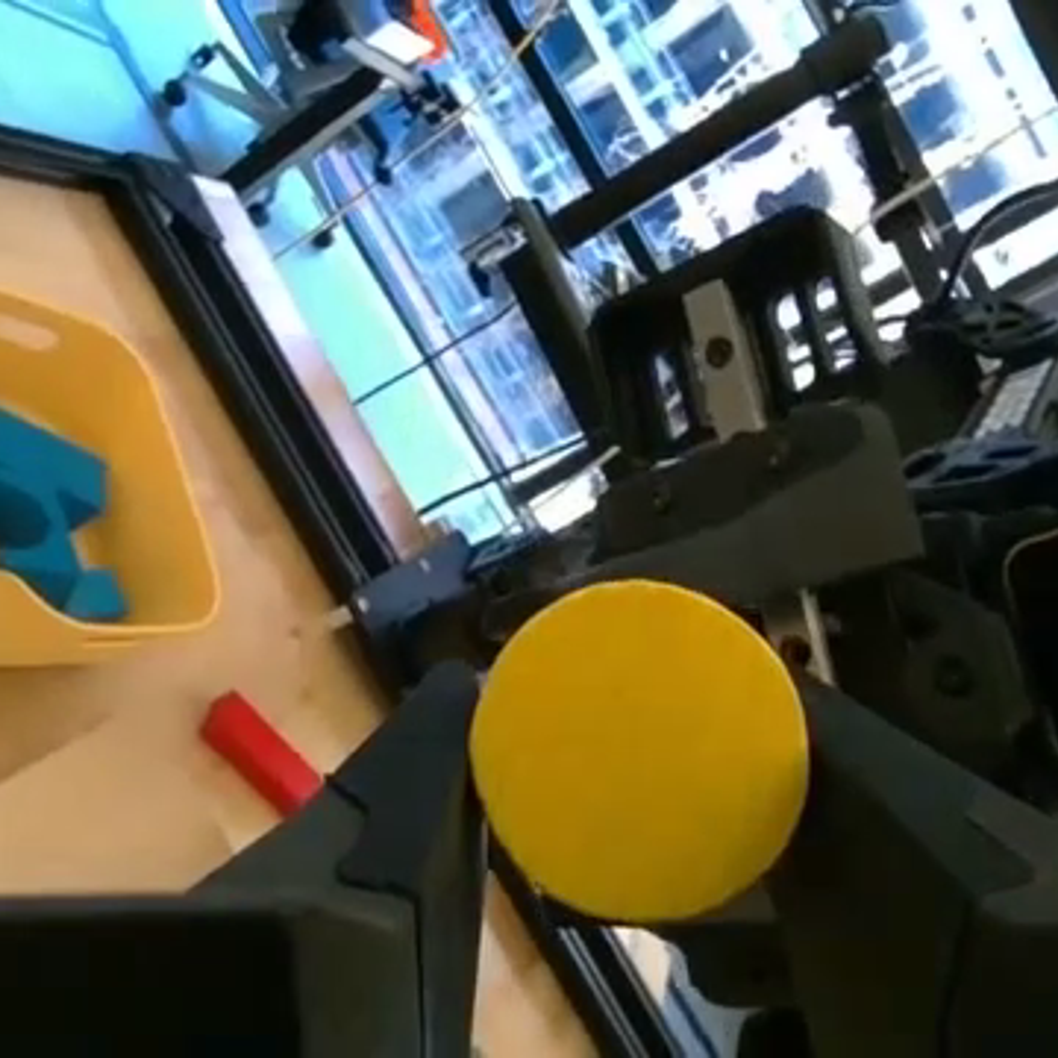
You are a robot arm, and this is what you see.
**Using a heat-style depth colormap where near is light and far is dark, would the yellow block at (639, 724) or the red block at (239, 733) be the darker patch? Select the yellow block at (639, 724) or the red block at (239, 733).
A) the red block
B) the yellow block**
A

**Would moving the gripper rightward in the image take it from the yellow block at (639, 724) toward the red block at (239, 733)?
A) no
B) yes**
A

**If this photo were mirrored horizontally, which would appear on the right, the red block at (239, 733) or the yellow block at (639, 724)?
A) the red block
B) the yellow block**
A

